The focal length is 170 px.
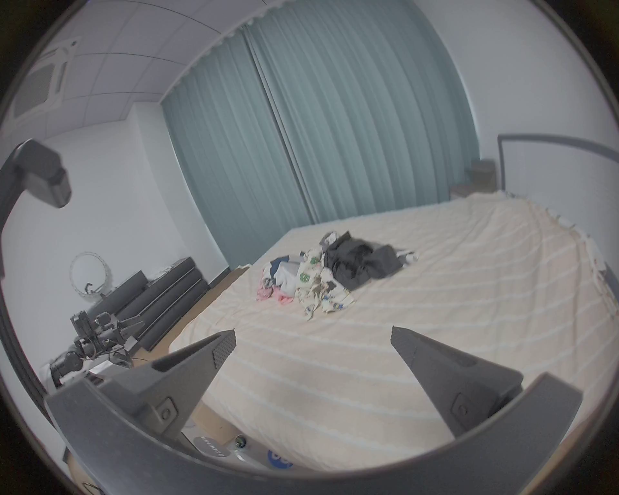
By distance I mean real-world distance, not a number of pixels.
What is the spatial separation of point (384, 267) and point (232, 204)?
1924mm

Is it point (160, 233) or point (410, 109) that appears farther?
point (160, 233)

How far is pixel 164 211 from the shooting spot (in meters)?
1.70

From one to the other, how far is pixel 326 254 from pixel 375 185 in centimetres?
107.0

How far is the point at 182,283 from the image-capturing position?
1770mm

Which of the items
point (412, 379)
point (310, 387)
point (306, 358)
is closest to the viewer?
point (412, 379)

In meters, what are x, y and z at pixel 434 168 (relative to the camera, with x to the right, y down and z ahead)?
(1.114, -0.705, 1.184)

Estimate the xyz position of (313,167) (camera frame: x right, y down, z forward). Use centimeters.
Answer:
(3.8, -75.7, 148.2)

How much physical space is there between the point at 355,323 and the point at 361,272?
0.722 feet

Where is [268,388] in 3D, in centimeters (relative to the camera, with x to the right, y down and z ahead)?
(-11.1, 38.4, 36.3)

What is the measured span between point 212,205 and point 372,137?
204.7 cm

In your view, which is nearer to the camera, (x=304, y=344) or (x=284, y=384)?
(x=284, y=384)

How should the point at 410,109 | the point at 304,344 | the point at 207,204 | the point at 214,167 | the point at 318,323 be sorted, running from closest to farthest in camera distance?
the point at 304,344 < the point at 318,323 < the point at 410,109 < the point at 214,167 < the point at 207,204

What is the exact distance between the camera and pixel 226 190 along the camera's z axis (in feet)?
6.11

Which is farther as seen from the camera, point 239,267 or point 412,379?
point 239,267

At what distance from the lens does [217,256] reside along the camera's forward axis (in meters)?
2.33

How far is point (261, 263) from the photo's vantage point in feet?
3.94

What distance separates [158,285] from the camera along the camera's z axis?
1.48 metres

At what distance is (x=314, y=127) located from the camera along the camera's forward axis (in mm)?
1297

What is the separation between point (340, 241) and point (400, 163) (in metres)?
1.09

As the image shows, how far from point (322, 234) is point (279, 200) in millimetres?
738

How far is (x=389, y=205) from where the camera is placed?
145.5cm

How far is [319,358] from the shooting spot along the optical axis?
1.353 ft
